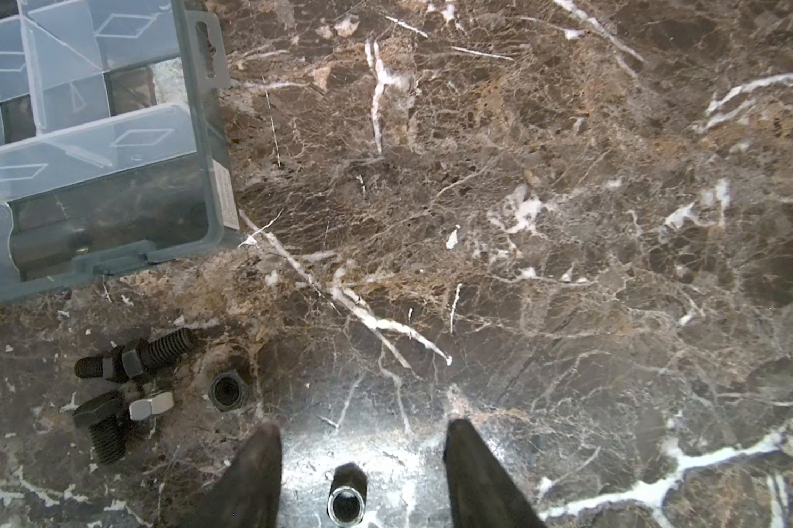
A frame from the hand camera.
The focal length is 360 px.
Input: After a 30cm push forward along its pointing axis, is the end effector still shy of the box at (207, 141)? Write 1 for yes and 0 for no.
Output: 0
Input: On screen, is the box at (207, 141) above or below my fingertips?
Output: above
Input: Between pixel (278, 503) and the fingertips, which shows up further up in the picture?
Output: the fingertips
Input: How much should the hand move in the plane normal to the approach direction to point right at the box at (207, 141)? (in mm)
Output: 82 to the left / 47 up
